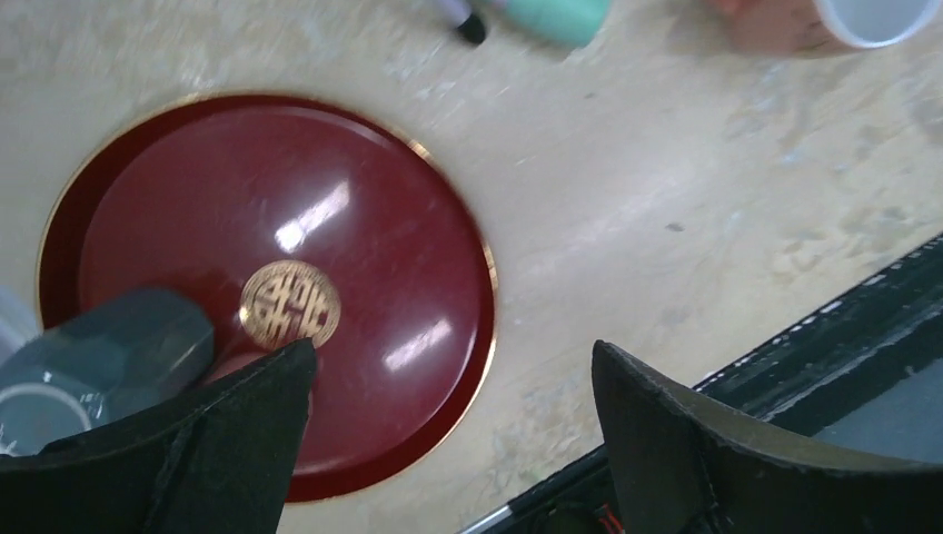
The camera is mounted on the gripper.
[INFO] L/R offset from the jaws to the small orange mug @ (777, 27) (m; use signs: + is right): 0.19
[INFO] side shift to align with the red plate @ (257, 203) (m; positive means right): -0.15
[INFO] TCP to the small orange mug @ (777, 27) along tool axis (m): 0.22
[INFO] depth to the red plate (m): 0.33
